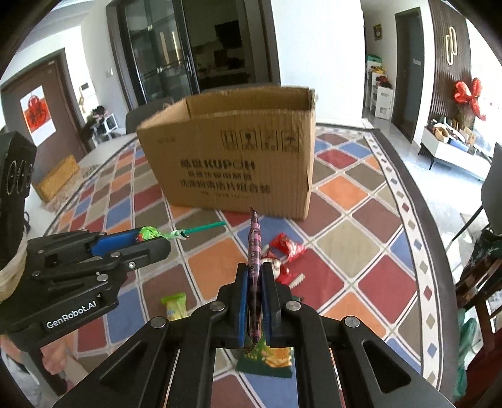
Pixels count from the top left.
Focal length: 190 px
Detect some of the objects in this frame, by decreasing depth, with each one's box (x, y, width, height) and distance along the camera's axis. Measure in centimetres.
1. white cabinet: [370, 86, 23, 34], 224.5 cm
2. dark gray chair: [125, 97, 48, 37], 83.7 cm
3. red candy wrapper: [270, 233, 37, 28], 21.6 cm
4. cardboard box: [137, 86, 178, 133], 20.1 cm
5. red candy wrapper: [275, 265, 30, 24], 18.9 cm
6. green snack packet: [161, 293, 27, 28], 18.0 cm
7. green snack packet: [236, 336, 56, 42], 14.1 cm

